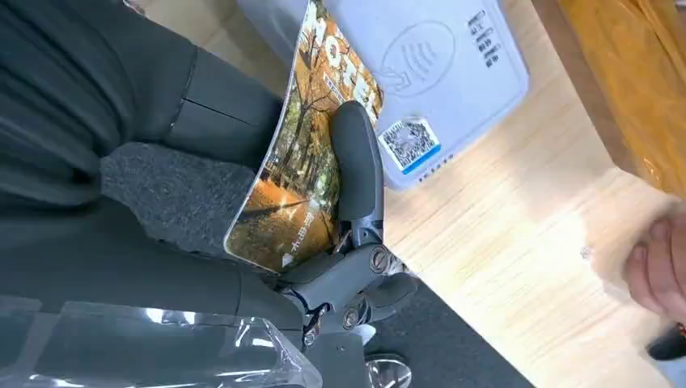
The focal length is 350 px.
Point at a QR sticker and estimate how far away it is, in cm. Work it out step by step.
Pixel: (409, 144)
Endpoints: (390, 156), (430, 128)
Span in the image = sqrt((430 - 390)^2 + (156 - 128)^2) = 49 px
Physical span: about 2.2 cm
Distance = focal length * physical span / span in the image = 350 * 2.2 / 49 = 15.7 cm
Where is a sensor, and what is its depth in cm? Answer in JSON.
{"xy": [453, 64], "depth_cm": 14.9}
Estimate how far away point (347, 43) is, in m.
0.131
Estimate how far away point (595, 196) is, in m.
0.239
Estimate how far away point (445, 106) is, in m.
0.156
